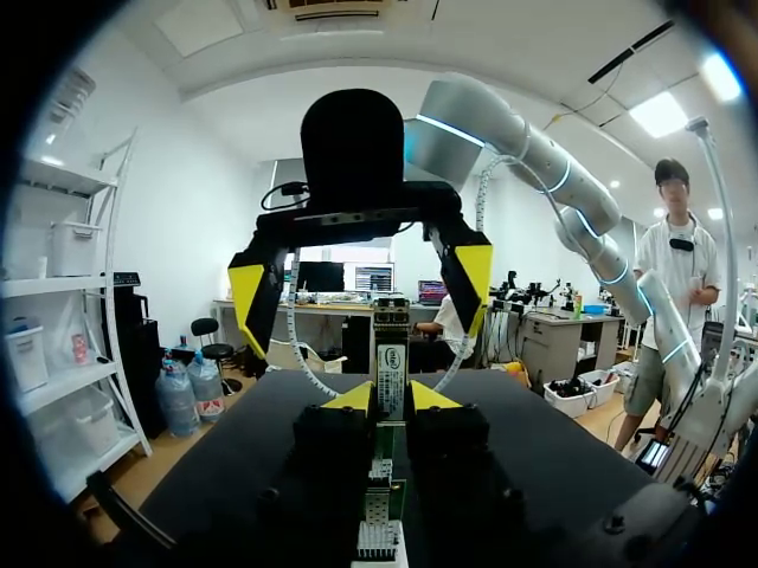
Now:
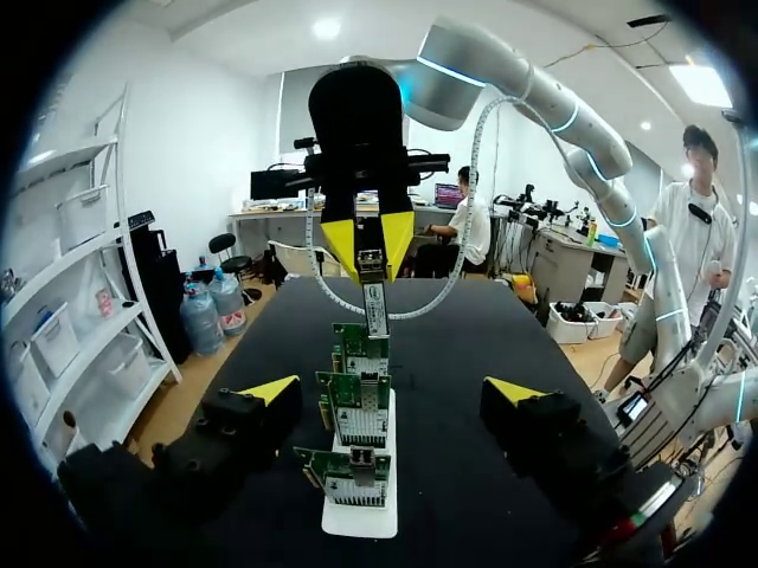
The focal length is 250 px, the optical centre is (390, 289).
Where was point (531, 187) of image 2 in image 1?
[513, 273]
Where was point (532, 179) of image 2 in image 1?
[513, 265]
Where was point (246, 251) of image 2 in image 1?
[229, 340]
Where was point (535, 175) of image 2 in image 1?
[516, 261]
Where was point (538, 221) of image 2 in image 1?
[523, 306]
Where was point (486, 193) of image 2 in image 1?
hidden
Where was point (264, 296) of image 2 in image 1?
[245, 387]
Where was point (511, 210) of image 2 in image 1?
[494, 299]
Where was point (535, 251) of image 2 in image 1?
[523, 336]
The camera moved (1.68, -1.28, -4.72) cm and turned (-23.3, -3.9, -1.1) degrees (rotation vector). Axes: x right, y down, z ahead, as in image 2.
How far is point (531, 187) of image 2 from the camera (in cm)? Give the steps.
In image 1: (513, 273)
Lens distortion: too large to triangulate
Depth ≈ 190.1 cm
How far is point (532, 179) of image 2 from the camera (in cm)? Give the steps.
In image 1: (513, 265)
Lens distortion: too large to triangulate
Depth ≈ 257.3 cm
